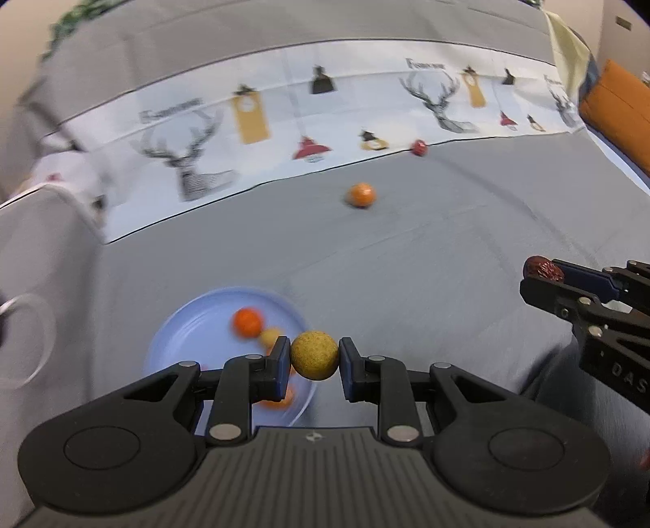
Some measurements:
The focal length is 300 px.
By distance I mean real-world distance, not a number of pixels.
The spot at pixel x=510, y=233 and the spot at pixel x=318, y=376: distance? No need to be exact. It's about 456 mm.
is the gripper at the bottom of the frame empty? No, it's holding something.
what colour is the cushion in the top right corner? It's orange-brown.
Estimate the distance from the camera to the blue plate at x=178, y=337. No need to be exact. The depth is 339 mm.
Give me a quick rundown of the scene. A black gripper holds a round yellow-green item above a light blue plate with a few orange and yellow round items on it. The surface is covered in grey fabric with a white band printed with deer and lamps, and an orange item and a small red one lie on the cloth. A second black gripper comes in from the right holding a wrinkled dark red item.
